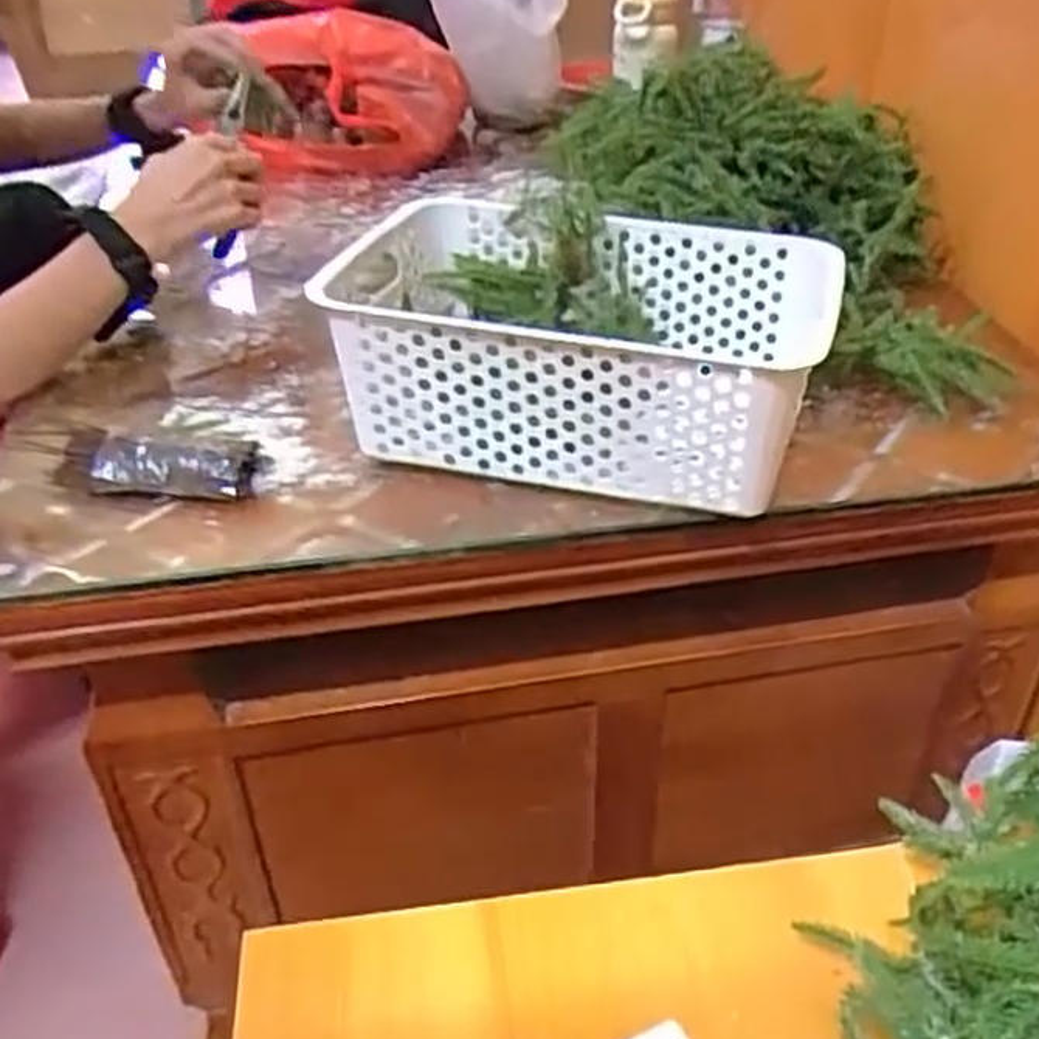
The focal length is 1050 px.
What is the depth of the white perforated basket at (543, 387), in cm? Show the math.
Opposite edges: (306, 283), (828, 357)
Real span ≈ 35.3 cm
Apparent span = √((828 - 306)² + (357 - 283)²) = 527 px
Depth = focal length · real span / apparent span = 1050 · 35.3 / 527 = 70.3 cm
